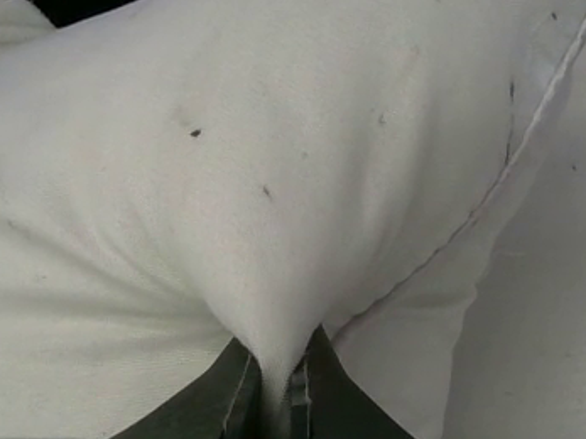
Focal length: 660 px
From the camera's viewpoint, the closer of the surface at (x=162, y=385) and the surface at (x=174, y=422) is the surface at (x=174, y=422).
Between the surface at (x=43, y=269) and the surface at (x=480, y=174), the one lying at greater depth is the surface at (x=43, y=269).
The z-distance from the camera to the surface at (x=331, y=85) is 155 mm.
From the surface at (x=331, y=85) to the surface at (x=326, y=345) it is 63 mm.
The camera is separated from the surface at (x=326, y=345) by 123 mm.
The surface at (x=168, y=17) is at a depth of 190 mm.
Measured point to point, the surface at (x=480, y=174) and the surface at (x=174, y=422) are 98 mm apart.
